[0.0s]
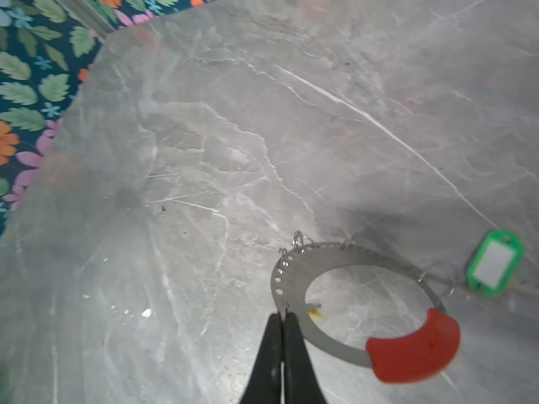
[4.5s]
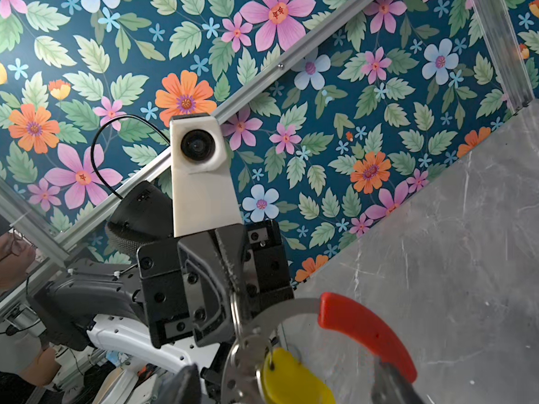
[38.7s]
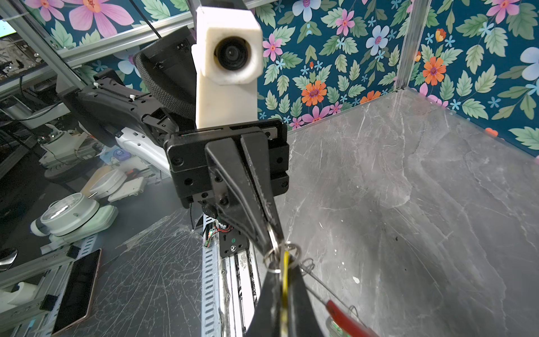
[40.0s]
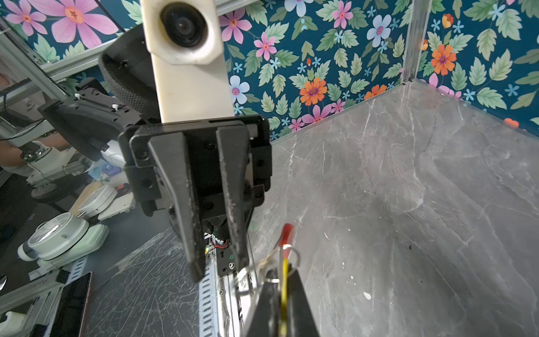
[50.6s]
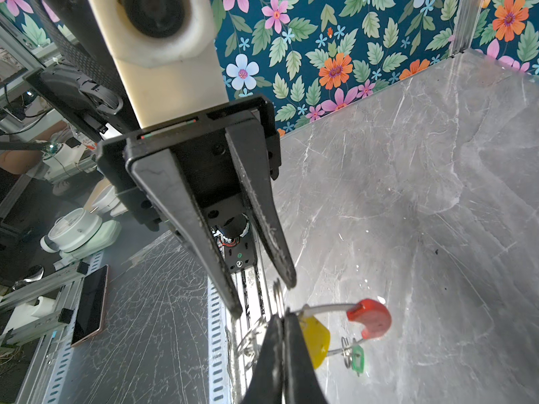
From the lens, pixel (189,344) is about 17 inches away.
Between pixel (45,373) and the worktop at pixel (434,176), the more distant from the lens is pixel (45,373).
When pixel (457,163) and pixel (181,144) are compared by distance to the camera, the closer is pixel (181,144).
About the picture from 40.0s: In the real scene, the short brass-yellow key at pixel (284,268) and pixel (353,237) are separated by 16 inches, point to point.
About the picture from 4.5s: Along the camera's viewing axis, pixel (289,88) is 26 inches out.
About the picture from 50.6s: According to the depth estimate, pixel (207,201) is 6 inches from the camera.
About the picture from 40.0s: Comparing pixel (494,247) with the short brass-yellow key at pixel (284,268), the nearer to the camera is the short brass-yellow key at pixel (284,268).
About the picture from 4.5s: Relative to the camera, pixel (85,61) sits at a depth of 24 inches.
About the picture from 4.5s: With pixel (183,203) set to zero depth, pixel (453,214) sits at 14 inches.
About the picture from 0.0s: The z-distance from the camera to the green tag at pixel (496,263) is 6 inches.
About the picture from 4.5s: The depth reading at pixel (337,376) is 18 inches.
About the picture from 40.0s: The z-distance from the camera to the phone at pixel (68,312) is 20 inches.
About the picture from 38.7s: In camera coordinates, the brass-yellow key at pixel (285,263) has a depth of 3 inches.
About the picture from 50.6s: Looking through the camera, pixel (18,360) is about 24 inches away.
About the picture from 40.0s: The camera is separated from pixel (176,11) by 4 inches.
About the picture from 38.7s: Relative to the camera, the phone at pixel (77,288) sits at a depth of 18 inches.
